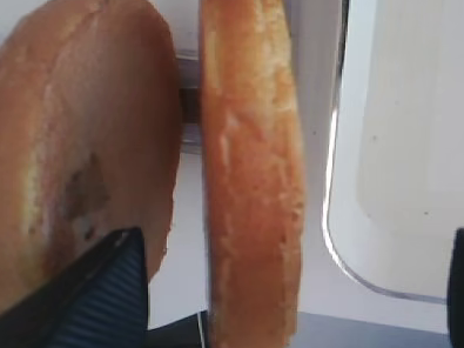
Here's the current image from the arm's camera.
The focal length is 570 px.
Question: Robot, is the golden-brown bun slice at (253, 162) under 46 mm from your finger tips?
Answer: Yes

